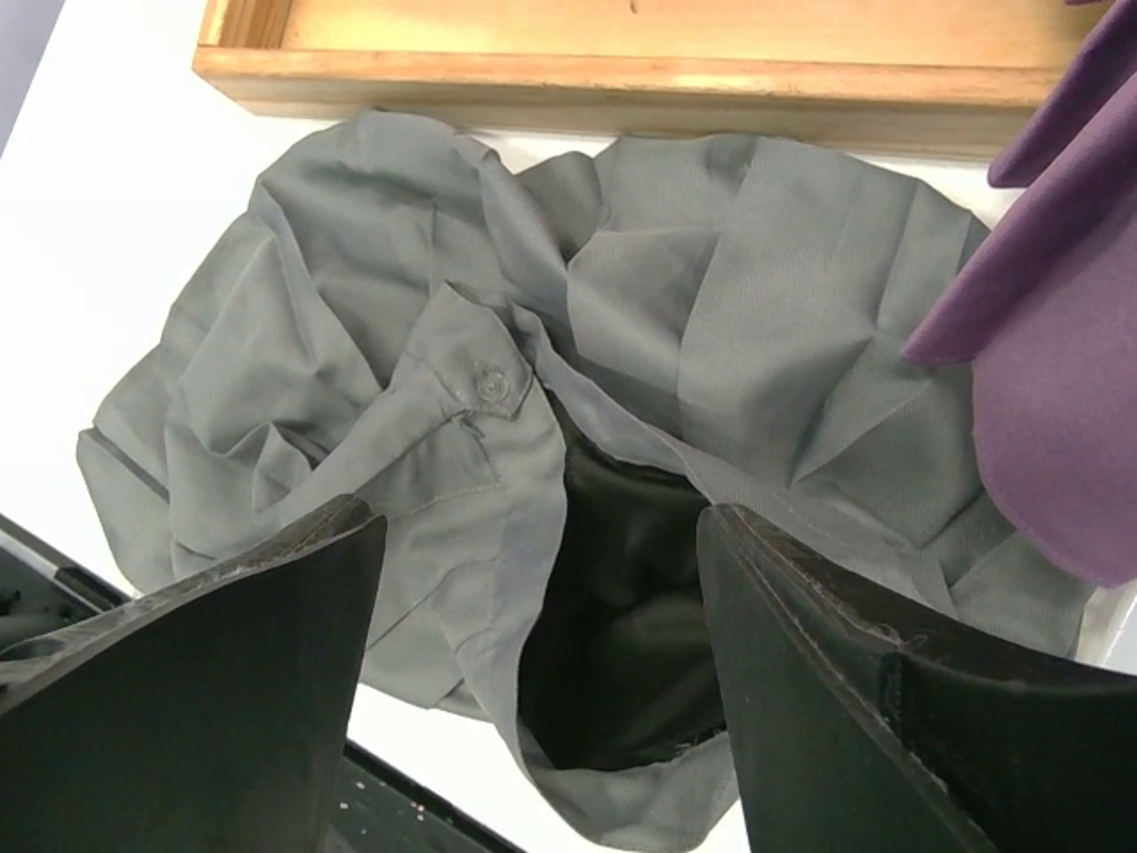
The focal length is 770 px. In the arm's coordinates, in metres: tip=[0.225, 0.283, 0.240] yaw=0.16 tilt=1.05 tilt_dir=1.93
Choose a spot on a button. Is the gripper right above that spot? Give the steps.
Button: pixel (491, 379)
Going straight down, the gripper lands at: (668, 526)
Gap right in the image ≈ -0.090 m
Gap up in the image ≈ 0.069 m
Image right, in the arm's axes = (cos(yaw), sin(yaw)) = (cos(0.16), sin(0.16)) = (0.987, 0.159)
Image up, in the arm's axes = (-sin(yaw), cos(yaw)) = (-0.159, 0.987)
Move = gap right × image right + gap up × image up = -0.090 × (0.987, 0.159) + 0.069 × (-0.159, 0.987) = (-0.100, 0.054) m
Goal = tip + move = (0.225, 0.283) + (-0.100, 0.054) = (0.125, 0.337) m
Length of the move = √((-0.100)² + 0.054²) = 0.114 m
Lined up (within 0.02 m)? 0.114 ≥ 0.02, so no
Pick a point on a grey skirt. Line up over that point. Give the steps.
Grey skirt: pixel (370, 356)
Going straight down, the gripper lands at: (668, 526)
Gap right in the image ≈ -0.164 m
Gap up in the image ≈ 0.089 m
Image right, in the arm's axes = (cos(yaw), sin(yaw)) = (cos(0.16), sin(0.16)) = (0.987, 0.159)
Image up, in the arm's axes = (-sin(yaw), cos(yaw)) = (-0.159, 0.987)
Move = gap right × image right + gap up × image up = -0.164 × (0.987, 0.159) + 0.089 × (-0.159, 0.987) = (-0.176, 0.062) m
Goal = tip + move = (0.225, 0.283) + (-0.176, 0.062) = (0.049, 0.345) m
Length of the move = √((-0.176)² + 0.062²) = 0.187 m
Already lined up (within 0.02 m)? 0.187 ≥ 0.02, so no
